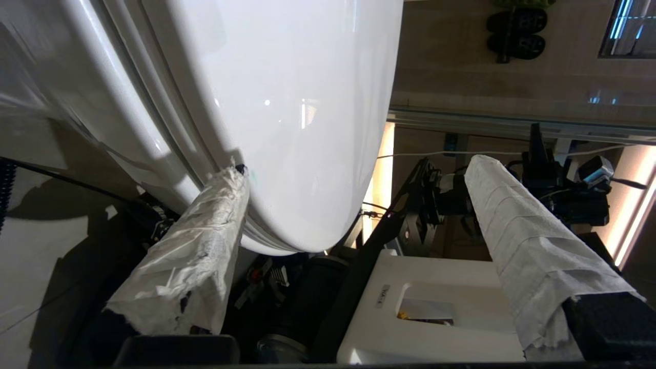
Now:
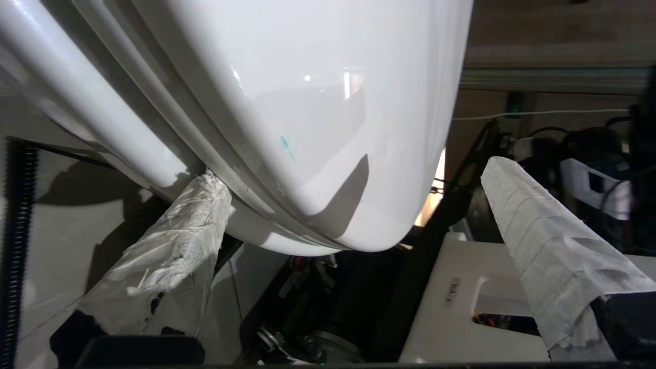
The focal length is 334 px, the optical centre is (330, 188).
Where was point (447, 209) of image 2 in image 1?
[383, 230]
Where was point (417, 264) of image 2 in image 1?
[357, 275]
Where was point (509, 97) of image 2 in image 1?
[446, 138]
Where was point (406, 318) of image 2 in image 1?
[345, 317]
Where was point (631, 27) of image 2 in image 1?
[540, 87]
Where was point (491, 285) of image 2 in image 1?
[414, 291]
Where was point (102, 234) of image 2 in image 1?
[66, 249]
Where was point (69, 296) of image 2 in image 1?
[28, 308]
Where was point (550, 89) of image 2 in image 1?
[478, 133]
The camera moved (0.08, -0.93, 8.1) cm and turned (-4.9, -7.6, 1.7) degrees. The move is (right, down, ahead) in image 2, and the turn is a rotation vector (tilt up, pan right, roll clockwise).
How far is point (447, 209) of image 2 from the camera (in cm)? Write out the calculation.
In image 1: (383, 230)
Lens distortion: small
Corrected for the turn = (383, 230) rotated by (4.9, 7.6, -1.7) degrees = (430, 200)
Parallax in x = 430 - 447 = -17 px
Pixels from centre = 430 - 330 = 100 px
Depth = (focal length * move right - pixels from centre * move ahead) / parallax = (334 * 0.08 - 100 * 8.1) / (-17) = (26.72 - 810) / (-17) = -783.28 / (-17) = 46.1 cm
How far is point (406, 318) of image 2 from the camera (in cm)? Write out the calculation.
In image 1: (345, 317)
Lens distortion: small
Corrected for the turn = (345, 317) rotated by (4.9, 7.6, -1.7) degrees = (392, 286)
Parallax in y = 286 - 318 = -32 px
Pixels from centre = 286 - 188 = 98 px
Depth = (focal length * move down - pixels from centre * move ahead) / parallax = (334 * (-0.93) - 98 * 8.1) / (-32) = (-310.62 - 793.8) / (-32) = -1104.42 / (-32) = 34.5 cm
